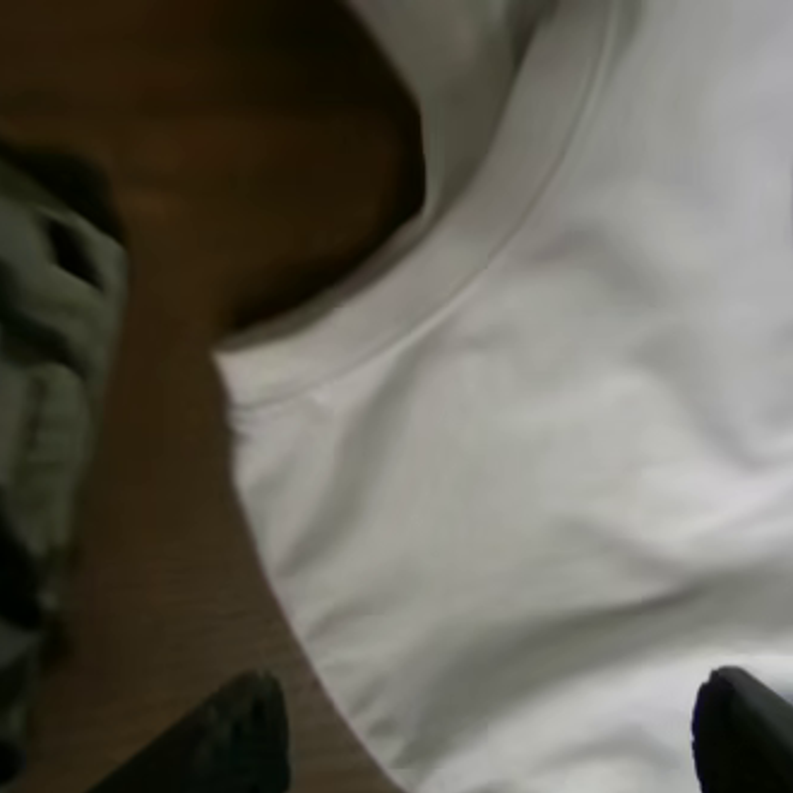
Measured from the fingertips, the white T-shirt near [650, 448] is 13 cm away.
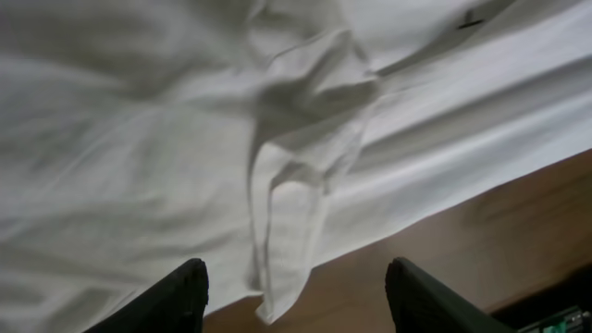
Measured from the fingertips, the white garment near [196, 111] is 9 cm away.
